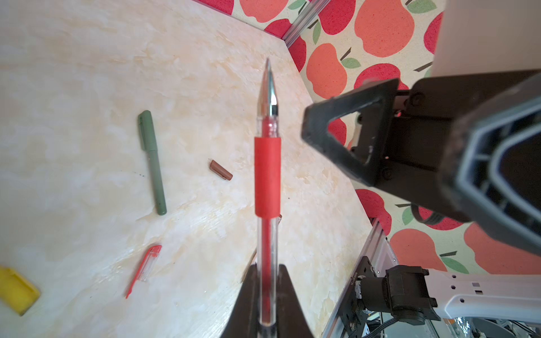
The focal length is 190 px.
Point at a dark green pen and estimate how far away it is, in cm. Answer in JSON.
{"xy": [145, 117], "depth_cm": 26.1}
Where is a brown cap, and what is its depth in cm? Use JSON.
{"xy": [217, 168], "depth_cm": 31.0}
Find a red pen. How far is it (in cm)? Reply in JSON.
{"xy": [267, 306], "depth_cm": 7.2}
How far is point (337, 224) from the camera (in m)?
0.507
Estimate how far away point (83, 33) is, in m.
0.258
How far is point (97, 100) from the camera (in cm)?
23.9
